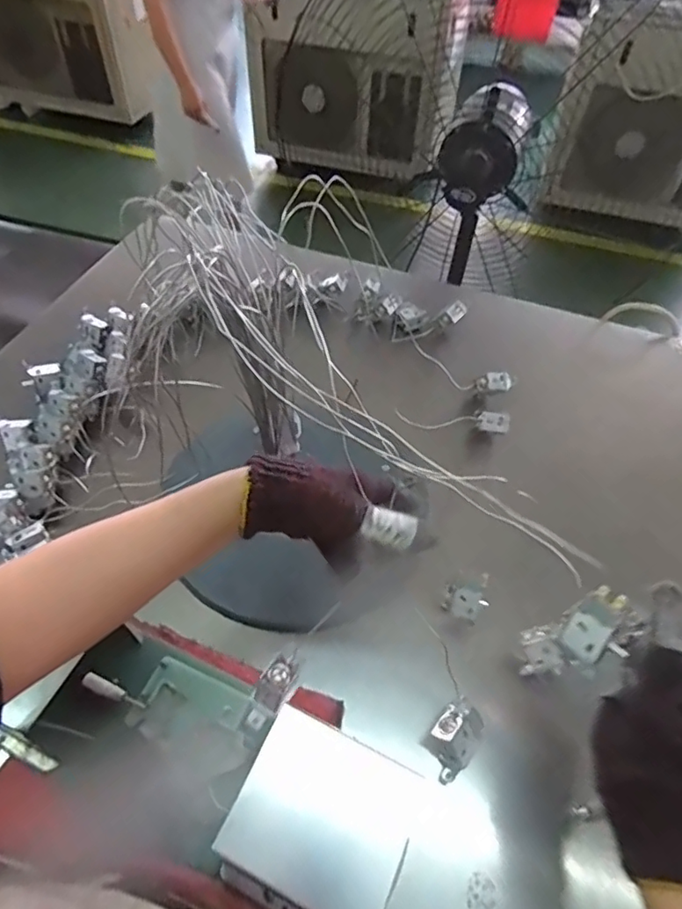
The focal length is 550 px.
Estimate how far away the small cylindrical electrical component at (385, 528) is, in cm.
41.8
